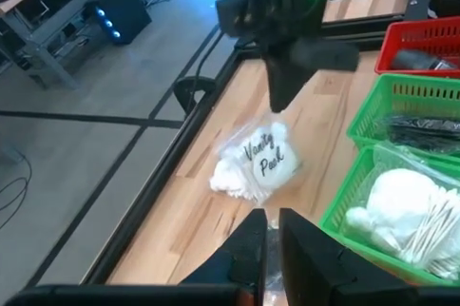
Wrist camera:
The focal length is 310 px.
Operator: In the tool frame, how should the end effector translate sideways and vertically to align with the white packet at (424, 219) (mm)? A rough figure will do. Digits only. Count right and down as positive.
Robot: (134, 70)
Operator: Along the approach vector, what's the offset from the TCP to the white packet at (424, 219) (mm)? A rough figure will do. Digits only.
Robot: 124
